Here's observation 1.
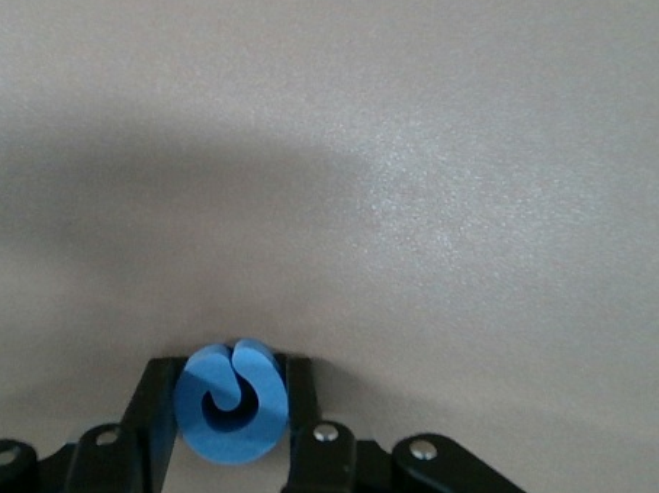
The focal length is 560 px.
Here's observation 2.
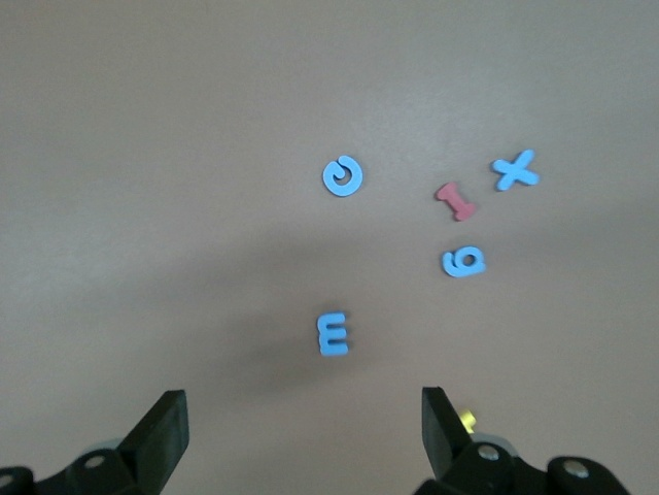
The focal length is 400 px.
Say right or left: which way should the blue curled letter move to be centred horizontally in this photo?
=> left
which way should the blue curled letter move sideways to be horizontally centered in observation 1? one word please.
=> right
